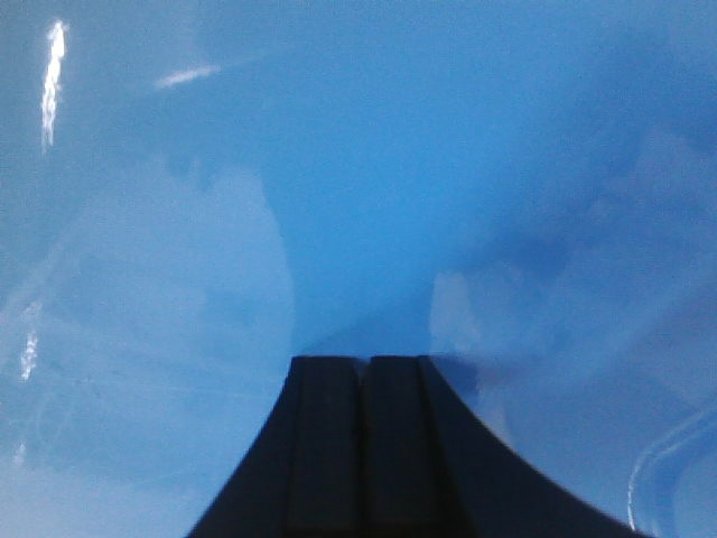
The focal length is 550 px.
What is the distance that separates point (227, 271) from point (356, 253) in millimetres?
25

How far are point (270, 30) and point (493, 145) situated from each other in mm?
43

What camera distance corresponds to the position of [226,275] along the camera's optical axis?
0.355 ft

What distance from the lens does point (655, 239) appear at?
105 mm

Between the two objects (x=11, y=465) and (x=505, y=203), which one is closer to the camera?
(x=505, y=203)

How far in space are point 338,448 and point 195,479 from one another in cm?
6.0

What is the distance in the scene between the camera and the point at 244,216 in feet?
0.340

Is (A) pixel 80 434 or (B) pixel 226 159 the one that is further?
(A) pixel 80 434

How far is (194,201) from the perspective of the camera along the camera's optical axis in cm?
10.3

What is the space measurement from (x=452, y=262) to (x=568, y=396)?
39mm

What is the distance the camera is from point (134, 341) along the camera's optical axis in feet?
0.375

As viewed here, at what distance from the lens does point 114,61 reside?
93mm

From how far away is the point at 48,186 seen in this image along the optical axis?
10.2 cm

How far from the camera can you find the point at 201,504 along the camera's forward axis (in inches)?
4.99

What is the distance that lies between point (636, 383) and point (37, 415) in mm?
126

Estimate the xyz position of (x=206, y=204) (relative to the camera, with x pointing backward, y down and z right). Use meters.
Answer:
(-0.103, -0.009, -0.028)

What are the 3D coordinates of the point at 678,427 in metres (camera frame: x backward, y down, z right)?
(-0.117, 0.037, 0.067)

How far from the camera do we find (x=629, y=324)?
0.110 m

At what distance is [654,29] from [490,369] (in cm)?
6.9

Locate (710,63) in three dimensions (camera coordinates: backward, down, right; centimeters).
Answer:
(-11.8, -4.0, 7.5)
